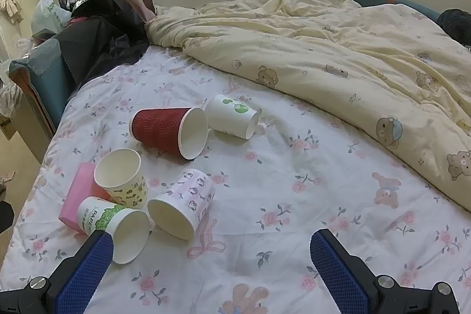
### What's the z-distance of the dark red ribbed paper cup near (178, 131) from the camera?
Roughly 357mm.

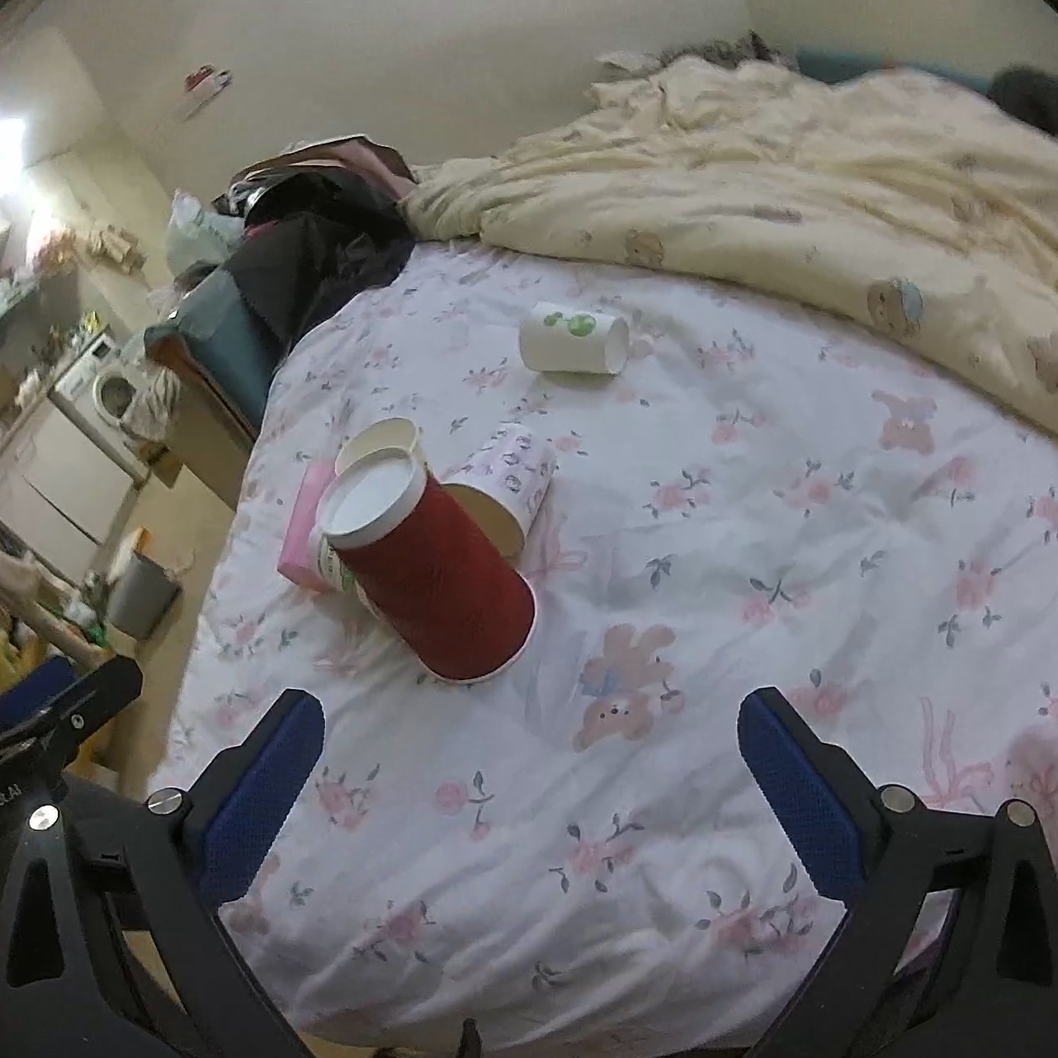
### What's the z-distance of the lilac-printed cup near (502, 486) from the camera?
Roughly 311mm.

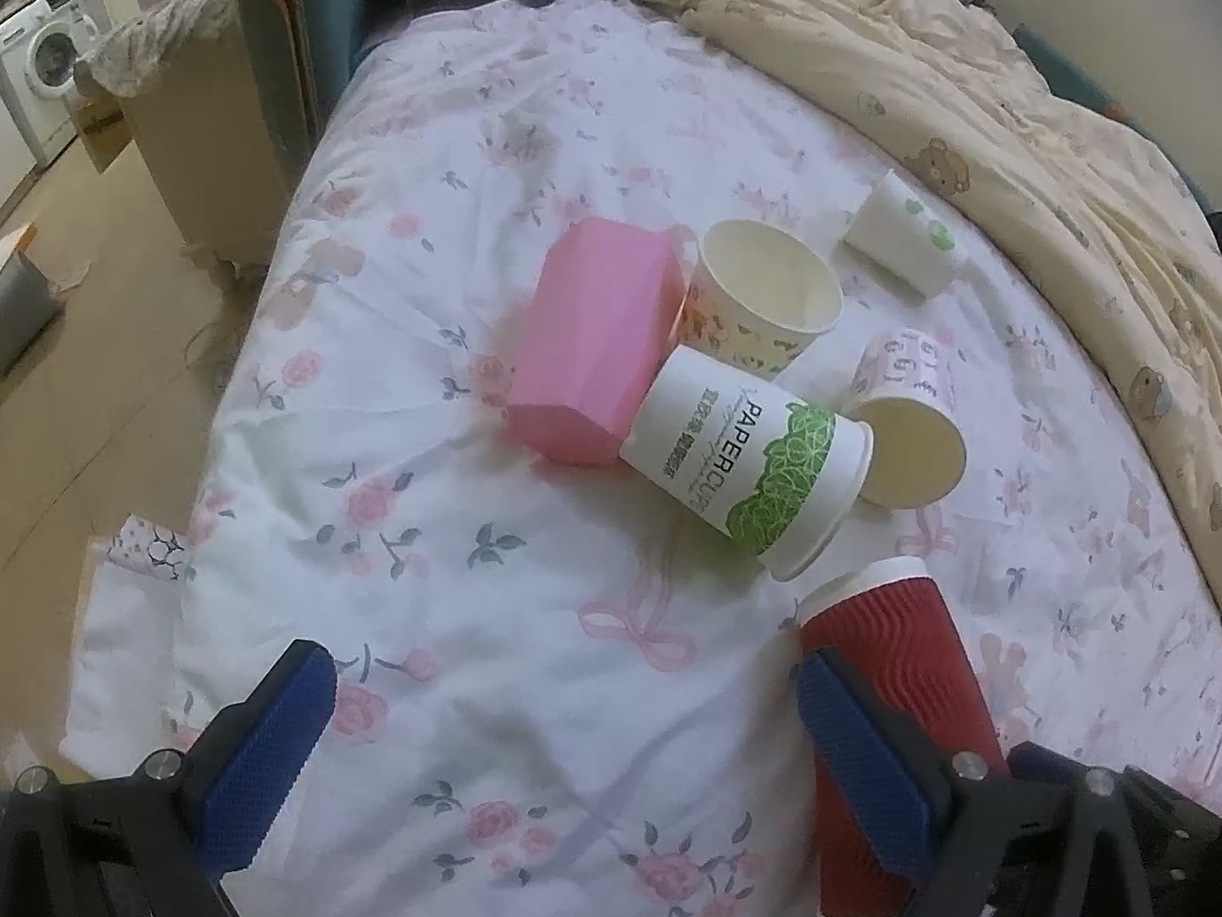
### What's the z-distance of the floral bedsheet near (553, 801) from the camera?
Roughly 175mm.

